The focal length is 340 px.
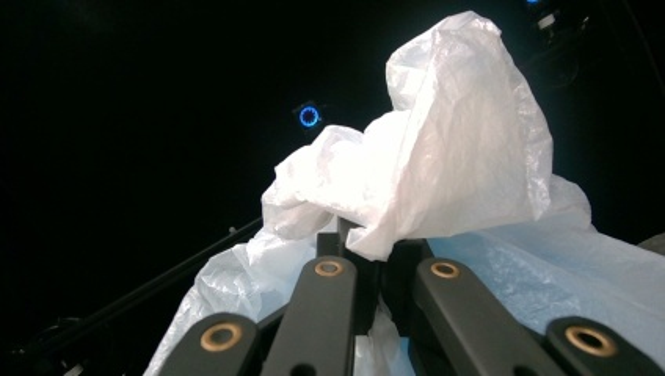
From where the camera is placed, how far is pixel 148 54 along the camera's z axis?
2.788ft

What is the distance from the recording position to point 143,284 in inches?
35.78

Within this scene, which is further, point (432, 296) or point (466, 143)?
point (466, 143)

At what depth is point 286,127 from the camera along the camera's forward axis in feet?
3.089

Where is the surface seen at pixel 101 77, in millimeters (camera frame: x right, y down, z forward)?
(-572, -273, 839)

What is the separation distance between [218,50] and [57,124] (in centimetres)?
43.7

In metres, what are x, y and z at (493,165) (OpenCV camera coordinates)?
(0.043, -0.006, 0.091)

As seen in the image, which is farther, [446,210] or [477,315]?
[446,210]

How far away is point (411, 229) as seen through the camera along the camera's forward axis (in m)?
0.085

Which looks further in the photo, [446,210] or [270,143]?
[270,143]

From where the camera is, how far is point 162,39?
85.1 cm

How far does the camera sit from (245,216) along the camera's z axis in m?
0.951

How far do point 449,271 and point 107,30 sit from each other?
40.45 inches

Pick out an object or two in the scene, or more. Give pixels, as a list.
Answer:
- film (424, 188)

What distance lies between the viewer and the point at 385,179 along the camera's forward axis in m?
0.087

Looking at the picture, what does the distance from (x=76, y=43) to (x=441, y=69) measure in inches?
40.58

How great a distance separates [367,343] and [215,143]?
89.5 centimetres

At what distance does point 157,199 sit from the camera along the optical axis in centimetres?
89.5
